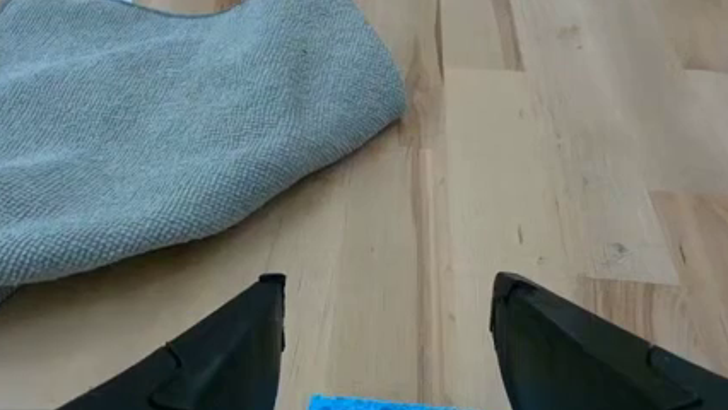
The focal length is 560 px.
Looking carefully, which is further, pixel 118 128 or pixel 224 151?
pixel 118 128

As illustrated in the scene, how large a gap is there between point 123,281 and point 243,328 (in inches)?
5.61

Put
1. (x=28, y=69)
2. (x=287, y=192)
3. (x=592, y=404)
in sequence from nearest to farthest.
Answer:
(x=592, y=404) → (x=287, y=192) → (x=28, y=69)

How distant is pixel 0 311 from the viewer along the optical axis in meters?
0.191

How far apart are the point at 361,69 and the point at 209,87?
6.9cm

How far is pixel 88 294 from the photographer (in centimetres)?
19.8

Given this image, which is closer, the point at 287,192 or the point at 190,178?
the point at 190,178

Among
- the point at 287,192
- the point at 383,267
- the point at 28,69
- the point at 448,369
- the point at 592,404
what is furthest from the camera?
the point at 28,69

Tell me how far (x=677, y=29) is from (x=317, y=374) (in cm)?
28.9

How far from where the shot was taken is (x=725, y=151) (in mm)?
260

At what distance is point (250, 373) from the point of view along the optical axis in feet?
0.260

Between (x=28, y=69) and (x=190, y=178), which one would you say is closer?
(x=190, y=178)

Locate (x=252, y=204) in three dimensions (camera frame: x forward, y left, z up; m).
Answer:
(0.210, 0.043, 0.000)

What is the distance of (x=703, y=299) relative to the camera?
0.208m

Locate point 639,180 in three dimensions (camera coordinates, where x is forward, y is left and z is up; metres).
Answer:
(0.246, -0.120, 0.011)

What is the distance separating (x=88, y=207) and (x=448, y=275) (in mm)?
137

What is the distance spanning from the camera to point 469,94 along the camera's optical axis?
10.96 inches

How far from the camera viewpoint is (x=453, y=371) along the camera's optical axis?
0.609 feet

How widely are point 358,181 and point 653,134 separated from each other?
0.472 feet

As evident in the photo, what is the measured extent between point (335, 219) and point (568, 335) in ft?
0.499

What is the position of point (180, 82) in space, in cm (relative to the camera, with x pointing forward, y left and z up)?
(26.0, 8.8, 5.8)

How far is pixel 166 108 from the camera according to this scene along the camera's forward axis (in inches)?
9.80

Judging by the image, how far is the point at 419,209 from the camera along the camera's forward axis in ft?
0.755
